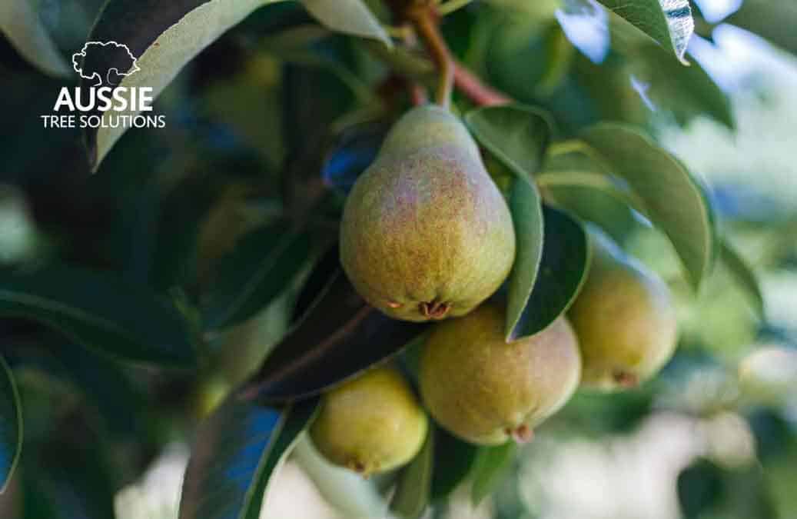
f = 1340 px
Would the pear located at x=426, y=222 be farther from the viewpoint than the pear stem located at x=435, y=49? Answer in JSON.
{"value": false}

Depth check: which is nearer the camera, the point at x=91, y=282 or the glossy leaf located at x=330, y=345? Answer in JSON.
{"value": "glossy leaf located at x=330, y=345"}

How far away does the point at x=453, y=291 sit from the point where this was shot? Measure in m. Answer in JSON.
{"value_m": 0.453}

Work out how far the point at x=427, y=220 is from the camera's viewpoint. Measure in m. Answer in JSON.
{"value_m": 0.445}

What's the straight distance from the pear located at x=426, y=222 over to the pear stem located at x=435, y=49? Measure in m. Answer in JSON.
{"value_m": 0.135}

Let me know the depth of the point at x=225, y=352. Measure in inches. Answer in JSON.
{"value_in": 27.4}

